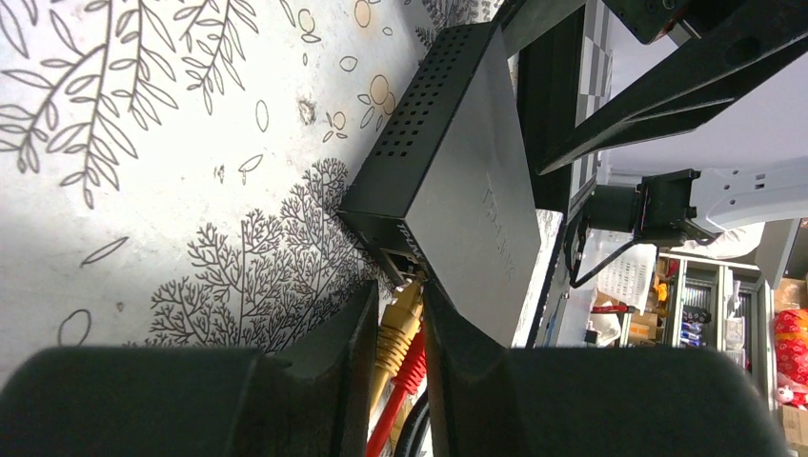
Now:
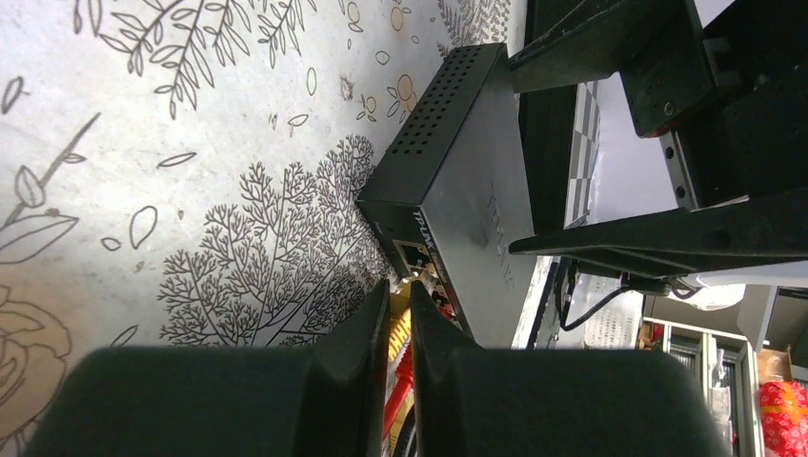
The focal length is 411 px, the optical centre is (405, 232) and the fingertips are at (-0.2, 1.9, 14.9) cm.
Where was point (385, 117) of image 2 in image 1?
[358, 129]
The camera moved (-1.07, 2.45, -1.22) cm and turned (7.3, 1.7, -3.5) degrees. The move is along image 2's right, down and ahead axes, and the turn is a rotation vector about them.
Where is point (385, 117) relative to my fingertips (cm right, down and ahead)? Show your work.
In image 1: (358, 129)
Lens distortion: small
Without the rotation = (358, 129) rotated by (-7.3, -1.7, 3.5) degrees = (352, 180)
Parallax in y = 180 - 117 = 63 px
Pixels from centre = 180 - 232 = -52 px
Depth = (focal length * move down - pixels from centre * move ahead) / parallax = (411 * 2.45 - (-52) * (-1.22)) / 63 = (1006.95 - 63.44) / 63 = 943.51 / 63 = 15.0 cm
Right of the camera = (x - centre x) * depth / focal length = (385 - 405) * 15.0 / 411 = -0.7 cm
Down from the camera = (y - centre y) * depth / focal length = (117 - 232) * 15.0 / 411 = -4.2 cm
From the fingertips = (right, down, depth) - fingertips = (-0.7, -4.2, 15.0) - (-0.2, 1.9, 14.9) = (-0.5, -6.1, 0.1) cm
Would closing now pinch that exact spot? no
